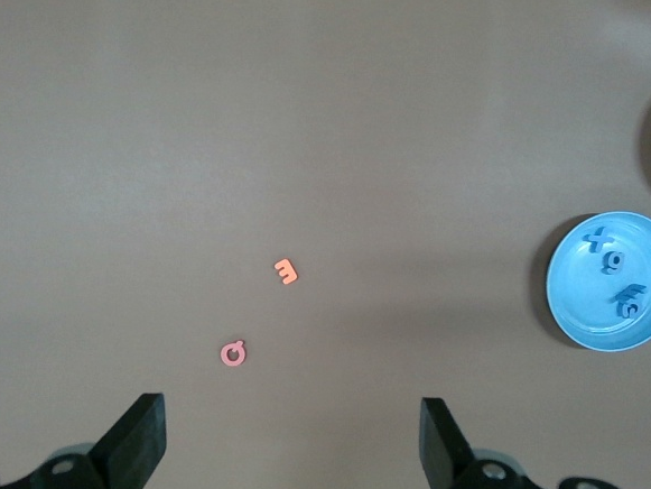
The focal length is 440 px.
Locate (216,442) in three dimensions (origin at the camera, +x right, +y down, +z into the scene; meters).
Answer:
(-0.156, 0.284, 0.612)

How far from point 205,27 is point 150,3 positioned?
76 millimetres

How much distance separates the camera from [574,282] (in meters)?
0.624

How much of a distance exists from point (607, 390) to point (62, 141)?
853 millimetres

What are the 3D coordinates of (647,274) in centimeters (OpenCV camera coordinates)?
(46.6, 4.3, 62.8)

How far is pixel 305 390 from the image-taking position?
61.4 centimetres

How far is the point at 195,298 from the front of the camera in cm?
59.6

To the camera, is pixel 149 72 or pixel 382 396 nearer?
pixel 149 72

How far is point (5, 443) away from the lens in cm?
59.3

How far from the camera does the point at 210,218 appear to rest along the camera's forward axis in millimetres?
591

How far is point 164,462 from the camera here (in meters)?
0.610

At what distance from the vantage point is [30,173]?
0.572 m

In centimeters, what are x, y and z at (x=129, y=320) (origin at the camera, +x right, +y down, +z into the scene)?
(-27.1, 10.5, 59.3)

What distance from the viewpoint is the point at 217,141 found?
58.5 cm

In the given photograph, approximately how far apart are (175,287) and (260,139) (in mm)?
233

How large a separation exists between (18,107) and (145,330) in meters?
0.338

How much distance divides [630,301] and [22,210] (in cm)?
85.7

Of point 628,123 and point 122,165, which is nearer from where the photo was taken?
point 122,165

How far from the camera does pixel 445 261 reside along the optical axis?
0.615 meters

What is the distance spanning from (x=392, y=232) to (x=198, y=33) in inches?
14.65

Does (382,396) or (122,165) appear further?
(382,396)
